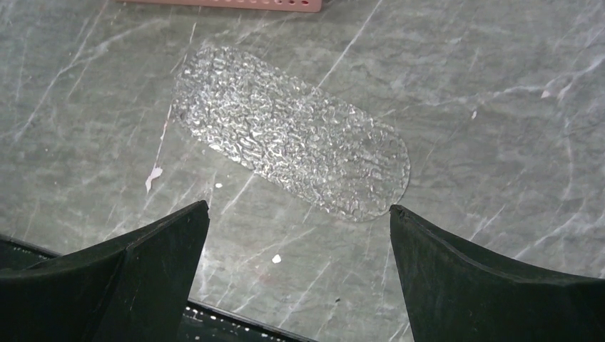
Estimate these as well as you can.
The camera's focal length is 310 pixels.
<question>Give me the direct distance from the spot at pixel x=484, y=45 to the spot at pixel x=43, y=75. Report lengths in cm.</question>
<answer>53.7 centimeters.</answer>
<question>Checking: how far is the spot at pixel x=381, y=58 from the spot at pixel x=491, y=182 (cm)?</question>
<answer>17.8 centimeters.</answer>
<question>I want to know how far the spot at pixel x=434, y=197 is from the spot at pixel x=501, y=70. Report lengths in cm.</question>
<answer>15.4 centimeters.</answer>
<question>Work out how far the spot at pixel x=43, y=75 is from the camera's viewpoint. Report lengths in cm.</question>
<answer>39.6 centimeters.</answer>
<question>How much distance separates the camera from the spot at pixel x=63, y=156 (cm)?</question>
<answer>38.5 centimeters.</answer>
